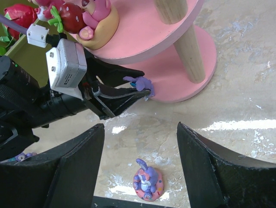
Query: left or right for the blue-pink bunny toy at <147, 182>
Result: Right, I think.
